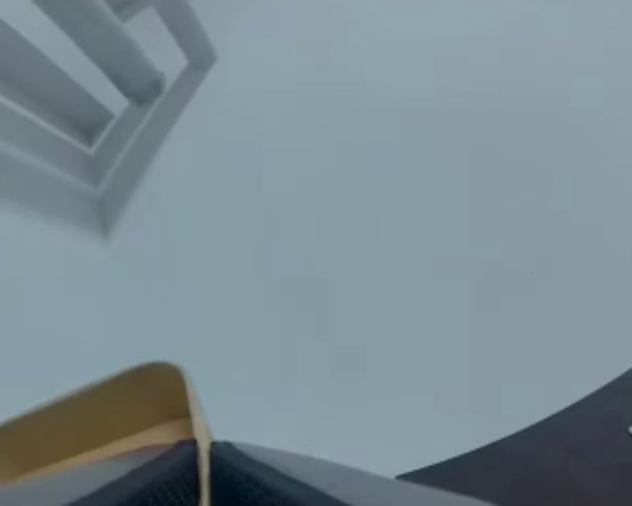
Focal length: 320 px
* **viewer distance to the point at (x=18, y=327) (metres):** 0.312
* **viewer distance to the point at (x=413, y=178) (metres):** 0.436
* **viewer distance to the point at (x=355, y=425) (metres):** 0.407
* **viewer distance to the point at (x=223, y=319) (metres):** 0.396
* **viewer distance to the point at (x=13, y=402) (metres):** 0.292
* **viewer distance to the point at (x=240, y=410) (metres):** 0.381
